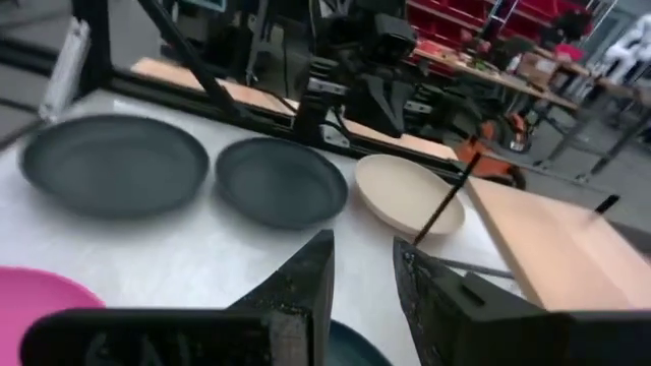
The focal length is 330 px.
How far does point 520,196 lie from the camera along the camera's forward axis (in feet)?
1.223

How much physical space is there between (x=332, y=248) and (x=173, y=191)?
0.356 meters

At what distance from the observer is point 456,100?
2.641 meters

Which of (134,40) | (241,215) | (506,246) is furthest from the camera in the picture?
(134,40)

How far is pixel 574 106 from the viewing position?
2.913 meters

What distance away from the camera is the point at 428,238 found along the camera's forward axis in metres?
0.492

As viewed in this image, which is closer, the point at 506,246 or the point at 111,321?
the point at 111,321

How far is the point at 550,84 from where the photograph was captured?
3.143 m

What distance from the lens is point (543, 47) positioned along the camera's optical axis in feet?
11.133

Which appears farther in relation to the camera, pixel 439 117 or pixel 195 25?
pixel 439 117

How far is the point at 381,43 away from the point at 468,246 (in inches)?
13.03

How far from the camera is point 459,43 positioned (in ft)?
9.857

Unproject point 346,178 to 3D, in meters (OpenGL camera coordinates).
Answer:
(0.033, 0.009, -0.552)

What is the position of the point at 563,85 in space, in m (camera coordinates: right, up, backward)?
(2.364, 0.981, -3.260)

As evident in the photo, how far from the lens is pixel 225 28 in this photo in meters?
2.465

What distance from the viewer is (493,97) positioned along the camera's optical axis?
3227 mm

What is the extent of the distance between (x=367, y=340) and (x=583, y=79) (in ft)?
11.828

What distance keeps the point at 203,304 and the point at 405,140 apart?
1.805ft

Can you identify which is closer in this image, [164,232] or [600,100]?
[164,232]

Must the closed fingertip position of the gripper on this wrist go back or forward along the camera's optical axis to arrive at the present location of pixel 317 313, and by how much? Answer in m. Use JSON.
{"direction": "back", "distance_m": 0.040}

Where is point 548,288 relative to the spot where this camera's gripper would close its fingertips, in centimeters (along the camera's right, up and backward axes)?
(16.3, -6.3, -14.6)

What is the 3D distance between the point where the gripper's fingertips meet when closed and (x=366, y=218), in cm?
38.1

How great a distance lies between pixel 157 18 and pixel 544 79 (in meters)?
3.363

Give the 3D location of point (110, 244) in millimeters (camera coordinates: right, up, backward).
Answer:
(-215, -60, -323)

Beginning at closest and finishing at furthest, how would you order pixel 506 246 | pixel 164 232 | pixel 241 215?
pixel 506 246 → pixel 164 232 → pixel 241 215

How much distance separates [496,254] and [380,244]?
0.661 ft

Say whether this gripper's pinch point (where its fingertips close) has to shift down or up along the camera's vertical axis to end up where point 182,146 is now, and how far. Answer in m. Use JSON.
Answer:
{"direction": "up", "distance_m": 0.069}
